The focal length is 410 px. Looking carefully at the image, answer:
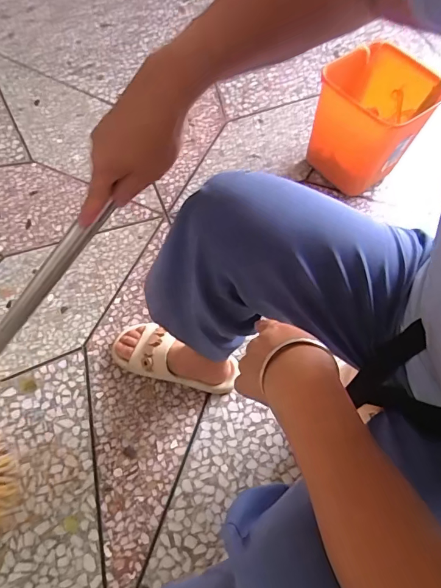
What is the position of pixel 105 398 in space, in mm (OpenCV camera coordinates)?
(-219, 200, 762)

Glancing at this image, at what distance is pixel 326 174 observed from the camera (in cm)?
109.4

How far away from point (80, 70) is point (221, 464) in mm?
1170

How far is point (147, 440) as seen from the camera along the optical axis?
72.7cm

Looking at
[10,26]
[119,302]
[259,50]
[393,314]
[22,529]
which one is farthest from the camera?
[10,26]

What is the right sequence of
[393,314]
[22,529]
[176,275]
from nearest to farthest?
[393,314] < [176,275] < [22,529]

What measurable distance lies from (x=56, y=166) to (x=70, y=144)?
8.2 centimetres

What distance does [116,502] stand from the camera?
673 mm

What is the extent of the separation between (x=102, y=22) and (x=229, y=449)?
138.1 centimetres

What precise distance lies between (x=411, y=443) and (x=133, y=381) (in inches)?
19.96

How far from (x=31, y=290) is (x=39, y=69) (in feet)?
3.424

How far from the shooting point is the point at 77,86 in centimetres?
120.7

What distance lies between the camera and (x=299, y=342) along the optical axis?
1.097 feet

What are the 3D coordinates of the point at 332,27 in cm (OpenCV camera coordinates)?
(9.3, -22.1, 35.4)

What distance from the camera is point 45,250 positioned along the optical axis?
3.021 feet

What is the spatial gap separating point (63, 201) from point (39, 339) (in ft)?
1.196

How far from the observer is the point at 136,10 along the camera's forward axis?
142.6cm

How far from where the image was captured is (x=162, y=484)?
69.3 centimetres

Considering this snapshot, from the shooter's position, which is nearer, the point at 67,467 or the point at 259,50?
the point at 259,50

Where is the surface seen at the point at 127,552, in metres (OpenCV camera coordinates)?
(-0.151, 0.420, 0.639)

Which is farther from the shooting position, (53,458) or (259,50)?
(53,458)

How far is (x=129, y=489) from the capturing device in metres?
0.685
